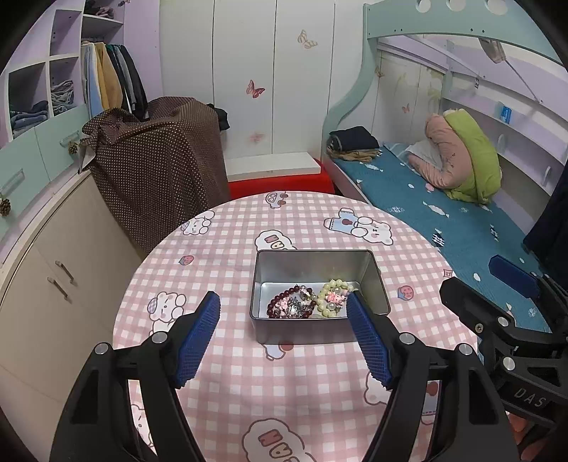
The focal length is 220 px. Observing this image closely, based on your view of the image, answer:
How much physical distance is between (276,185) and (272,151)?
38.4cm

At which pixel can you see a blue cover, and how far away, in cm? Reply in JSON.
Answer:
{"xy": [443, 199], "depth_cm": 107.6}

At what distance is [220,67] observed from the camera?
1055 millimetres

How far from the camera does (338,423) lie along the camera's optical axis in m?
0.166

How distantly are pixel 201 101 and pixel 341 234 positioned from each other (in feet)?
4.506

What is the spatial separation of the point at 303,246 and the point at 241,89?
52.57 inches

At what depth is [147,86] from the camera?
94.0 centimetres

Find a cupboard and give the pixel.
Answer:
(53,270)

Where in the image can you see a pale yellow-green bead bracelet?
(331, 299)

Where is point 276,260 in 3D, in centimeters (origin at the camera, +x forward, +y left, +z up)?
(27.6, 1.1, -2.8)

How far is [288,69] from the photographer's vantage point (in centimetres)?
114.8

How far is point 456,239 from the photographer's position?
2.639 feet

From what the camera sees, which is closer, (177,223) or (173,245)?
(173,245)

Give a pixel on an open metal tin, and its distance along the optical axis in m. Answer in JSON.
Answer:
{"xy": [372, 280], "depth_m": 0.256}

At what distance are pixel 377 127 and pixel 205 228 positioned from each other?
5.516 ft

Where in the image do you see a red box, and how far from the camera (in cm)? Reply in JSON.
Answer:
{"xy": [280, 183], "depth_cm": 133.6}

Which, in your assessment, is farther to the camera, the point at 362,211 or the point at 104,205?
the point at 104,205

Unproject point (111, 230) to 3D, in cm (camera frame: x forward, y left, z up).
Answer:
(77.9, 80.0, 3.8)

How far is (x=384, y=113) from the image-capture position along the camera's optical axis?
4.693 ft

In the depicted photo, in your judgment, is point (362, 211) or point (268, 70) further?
point (268, 70)

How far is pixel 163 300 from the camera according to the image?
0.282 m

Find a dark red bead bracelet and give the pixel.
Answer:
[280, 301]

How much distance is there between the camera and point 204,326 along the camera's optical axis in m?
0.090
